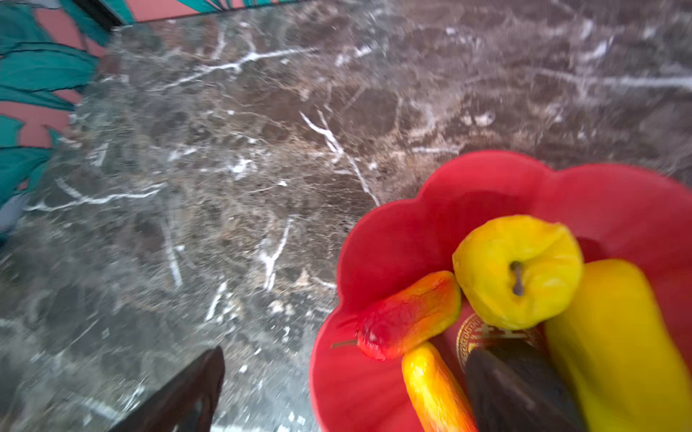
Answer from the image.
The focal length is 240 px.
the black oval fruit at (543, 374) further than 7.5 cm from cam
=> yes
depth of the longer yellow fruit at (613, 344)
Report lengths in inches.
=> 4.9 in
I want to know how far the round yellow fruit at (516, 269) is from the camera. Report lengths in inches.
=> 5.3 in
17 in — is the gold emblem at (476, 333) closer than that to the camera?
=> yes
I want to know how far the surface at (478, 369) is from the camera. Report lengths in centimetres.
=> 8.0 cm
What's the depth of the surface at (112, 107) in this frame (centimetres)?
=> 40.1 cm
